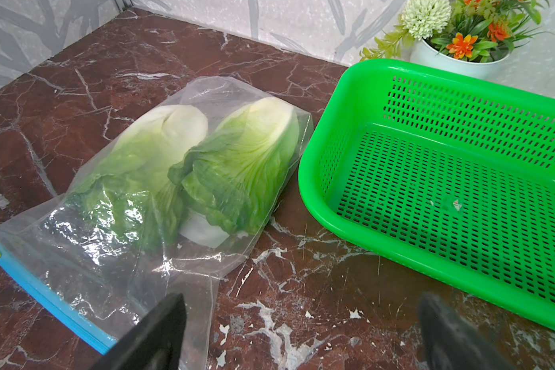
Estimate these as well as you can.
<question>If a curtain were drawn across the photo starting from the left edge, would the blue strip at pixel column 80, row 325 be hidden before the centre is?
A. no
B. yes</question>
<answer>B.</answer>
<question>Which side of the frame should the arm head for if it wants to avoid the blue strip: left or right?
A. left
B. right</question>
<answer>B.</answer>
